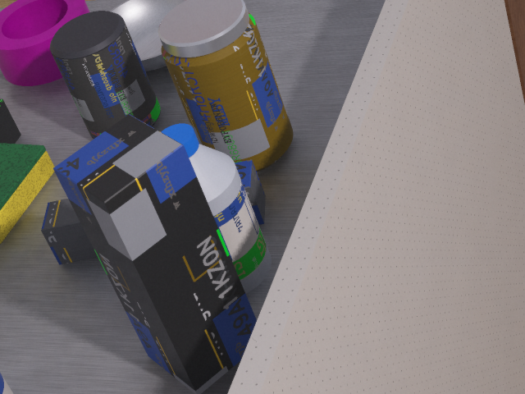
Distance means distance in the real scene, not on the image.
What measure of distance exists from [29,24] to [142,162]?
2.013 ft

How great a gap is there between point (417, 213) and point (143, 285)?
264mm

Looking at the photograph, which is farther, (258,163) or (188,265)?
(258,163)

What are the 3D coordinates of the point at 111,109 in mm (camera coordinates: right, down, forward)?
(-142, -82, 1199)

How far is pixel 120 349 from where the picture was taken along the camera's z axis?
1.013m

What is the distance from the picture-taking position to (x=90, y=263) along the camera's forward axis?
1106mm

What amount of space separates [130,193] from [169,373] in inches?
7.59

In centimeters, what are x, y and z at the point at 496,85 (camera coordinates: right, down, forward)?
(23.5, -11.2, 128.2)

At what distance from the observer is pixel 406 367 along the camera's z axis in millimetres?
1002

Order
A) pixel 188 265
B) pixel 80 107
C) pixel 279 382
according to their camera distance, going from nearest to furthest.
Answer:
pixel 279 382 < pixel 188 265 < pixel 80 107

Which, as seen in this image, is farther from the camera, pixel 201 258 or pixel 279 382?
pixel 201 258

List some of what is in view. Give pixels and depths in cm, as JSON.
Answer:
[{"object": "box", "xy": [161, 249], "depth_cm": 87.4}]

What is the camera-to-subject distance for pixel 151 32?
4.480 ft

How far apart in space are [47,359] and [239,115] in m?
0.259

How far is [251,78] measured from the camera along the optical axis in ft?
3.535

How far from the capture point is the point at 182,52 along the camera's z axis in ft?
3.465

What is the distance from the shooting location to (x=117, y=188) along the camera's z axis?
2.744ft

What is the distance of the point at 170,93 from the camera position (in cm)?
127.2
